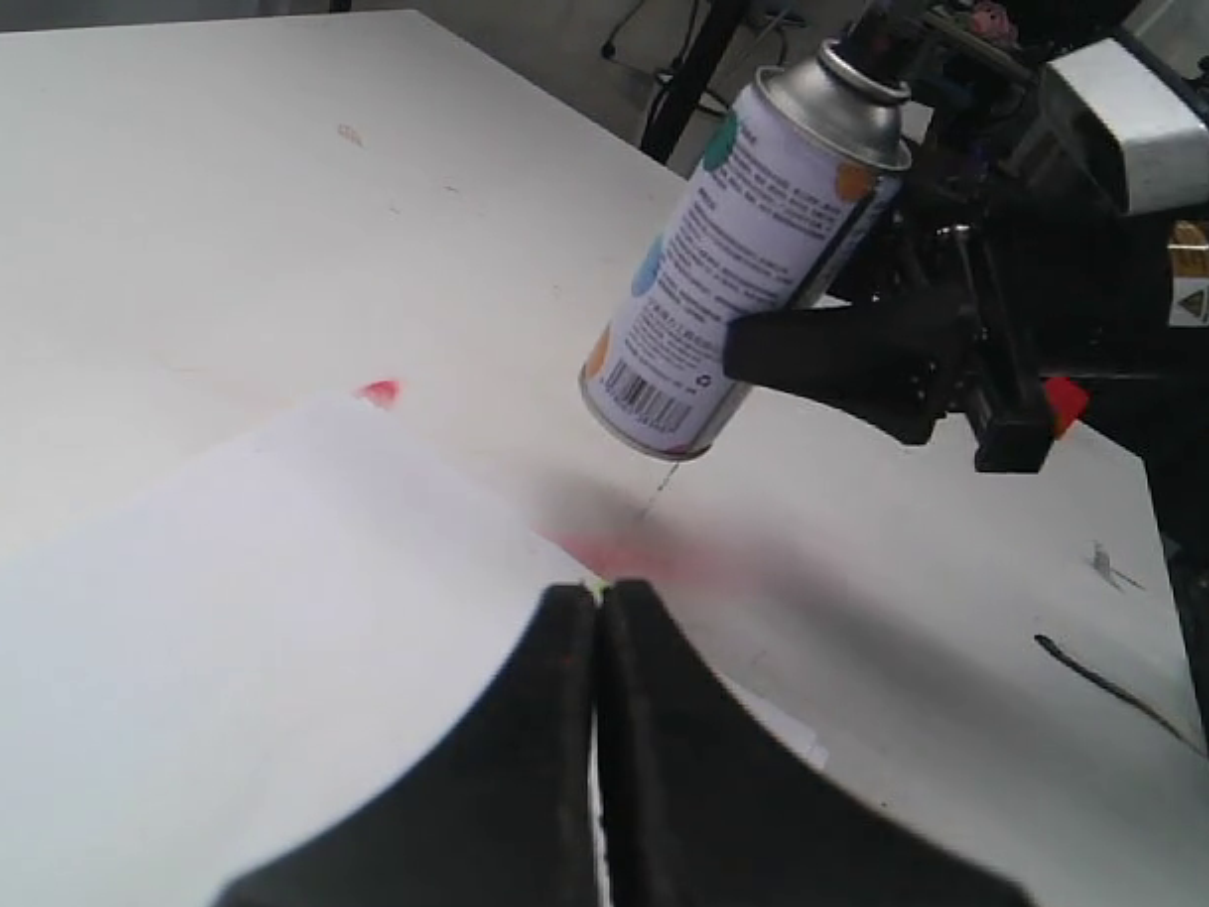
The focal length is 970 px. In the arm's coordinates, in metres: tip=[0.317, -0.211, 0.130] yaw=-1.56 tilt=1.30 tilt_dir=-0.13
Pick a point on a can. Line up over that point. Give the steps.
Can: pixel (723, 260)
Where the gripper would land: below the picture
Offset right in the picture ≈ 0.055 m
Offset up in the picture ≈ 0.193 m
Picture right, in the arm's axes = (cos(yaw), sin(yaw)) = (cos(-1.56), sin(-1.56)) = (0.011, -1.000)
Picture up, in the arm's axes = (-sin(yaw), cos(yaw)) = (1.000, 0.011)
Move = offset right × picture right + offset up × picture up = 0.055 × (0.011, -1.000) + 0.193 × (1.000, 0.011) = (0.194, -0.053) m
Target = tip + move = (0.317, -0.211) + (0.194, -0.053) = (0.511, -0.264) m
Length of the move = √(0.194² + (-0.053)²) = 0.201 m
Lined up before moving (within 0.02 m)? 0.201 ≥ 0.02, so no
